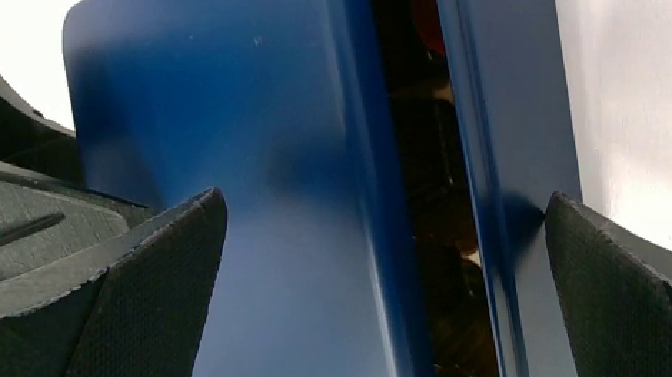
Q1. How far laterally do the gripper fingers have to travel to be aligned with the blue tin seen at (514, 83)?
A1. 1.3 inches right

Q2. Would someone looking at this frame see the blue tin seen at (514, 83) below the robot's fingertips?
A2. no

